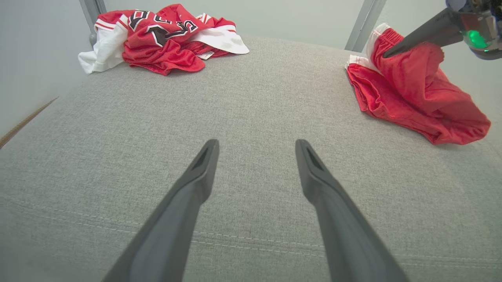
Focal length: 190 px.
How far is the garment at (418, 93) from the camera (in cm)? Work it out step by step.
True span: about 10.1 cm
Edges: (404, 126), (439, 48)
Apparent span = sqrt((439 - 404)^2 + (126 - 48)^2) = 85 px
Distance from the camera = focal length * true span / apparent span = 190 * 10.1 / 85 = 22.6 cm
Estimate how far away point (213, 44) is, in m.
0.321
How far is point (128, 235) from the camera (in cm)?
16.0
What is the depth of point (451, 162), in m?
0.224
